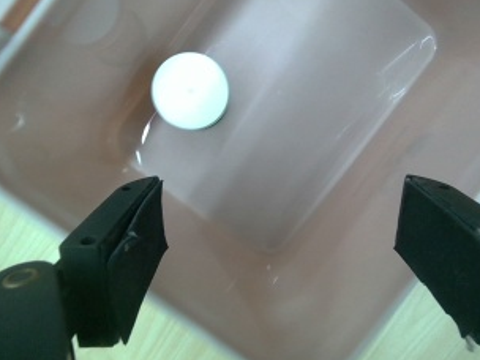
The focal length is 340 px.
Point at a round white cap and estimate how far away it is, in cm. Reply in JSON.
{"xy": [190, 90], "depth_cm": 18.0}
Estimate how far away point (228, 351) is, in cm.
12.9
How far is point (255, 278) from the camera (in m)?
0.232
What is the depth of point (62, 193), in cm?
13.6
